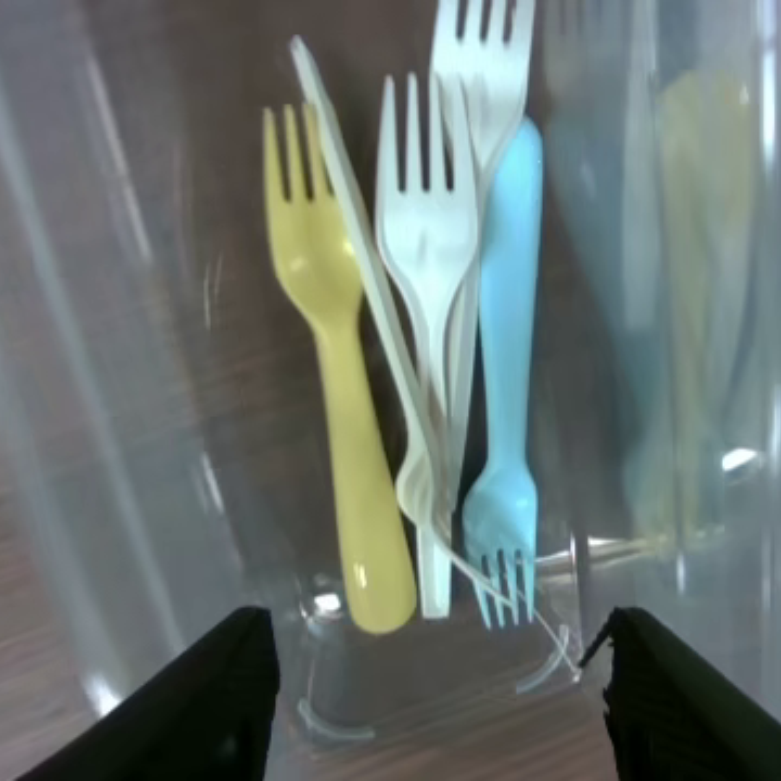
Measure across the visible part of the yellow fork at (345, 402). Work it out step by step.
Real size ≈ 15.4 cm
Edges: (284, 123), (395, 627)
Size in the image = √((395 - 284)² + (627 - 123)²) = 516 px
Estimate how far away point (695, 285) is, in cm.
22.6
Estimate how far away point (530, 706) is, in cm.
26.5
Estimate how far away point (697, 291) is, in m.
0.227
